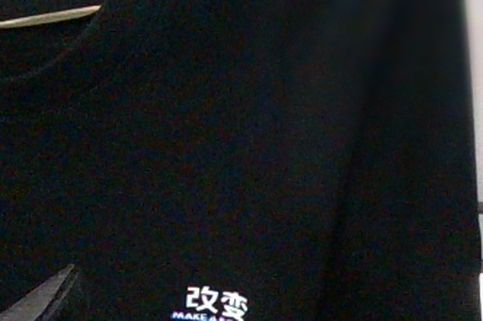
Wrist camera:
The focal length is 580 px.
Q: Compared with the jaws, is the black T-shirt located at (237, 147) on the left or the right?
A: Left.
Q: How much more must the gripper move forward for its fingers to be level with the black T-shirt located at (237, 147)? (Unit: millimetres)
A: 161 mm.
